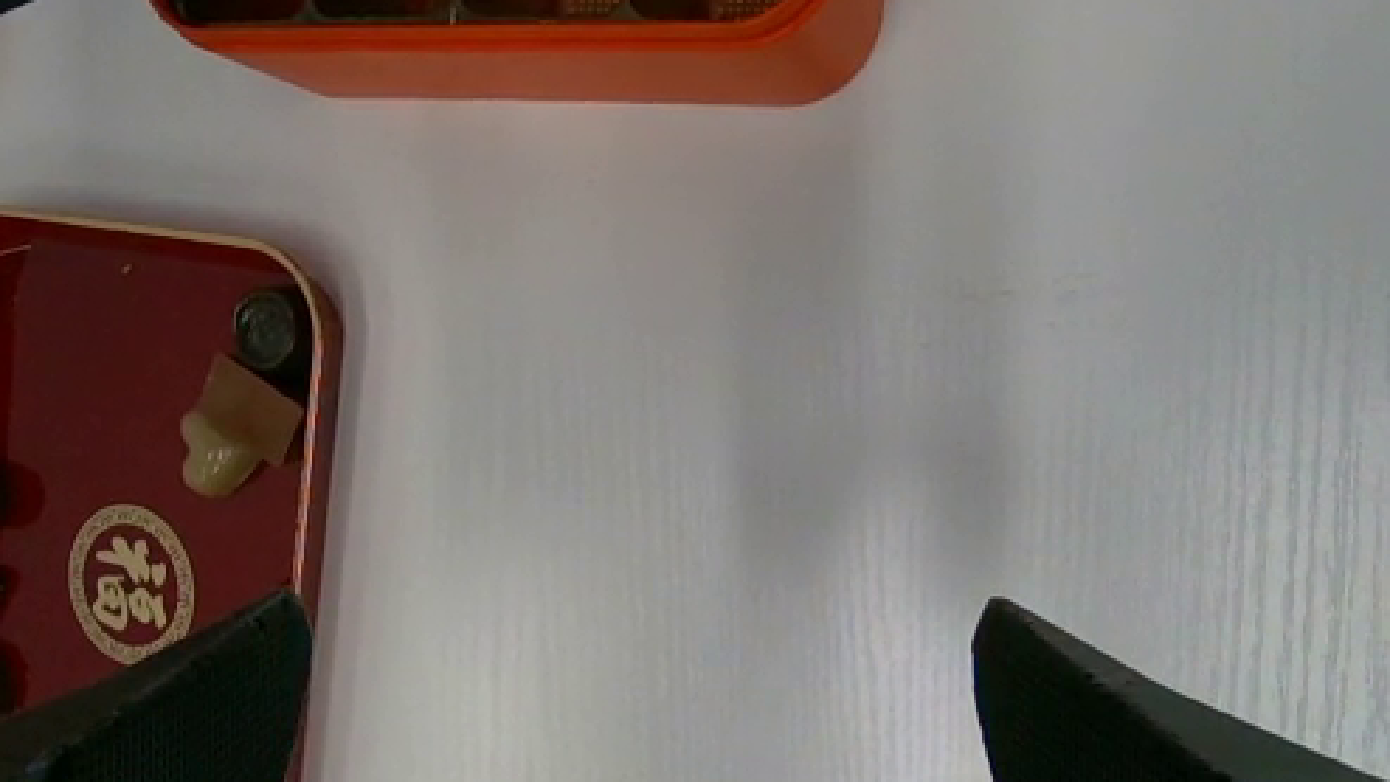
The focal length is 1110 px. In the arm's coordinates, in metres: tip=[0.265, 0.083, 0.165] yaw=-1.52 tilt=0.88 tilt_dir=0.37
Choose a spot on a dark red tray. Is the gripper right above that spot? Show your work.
Dark red tray: at (68, 333)
Going straight down, the gripper lands at: (850, 527)
Error right in the picture ≈ -0.267 m
Error up in the picture ≈ 0.058 m
Picture right, in the arm's axes = (cos(yaw), sin(yaw)) = (cos(-1.52), sin(-1.52)) = (0.051, -0.999)
Picture up, in the arm's axes = (-sin(yaw), cos(yaw)) = (0.999, 0.051)
Move = error right × picture right + error up × picture up = -0.267 × (0.051, -0.999) + 0.058 × (0.999, 0.051) = (0.044, 0.270) m
Goal = tip + move = (0.265, 0.083) + (0.044, 0.270) = (0.309, 0.353) m
Distance to move = √(0.044² + 0.270²) = 0.274 m
Lined up (within 0.02 m)? 0.274 ≥ 0.02, so no
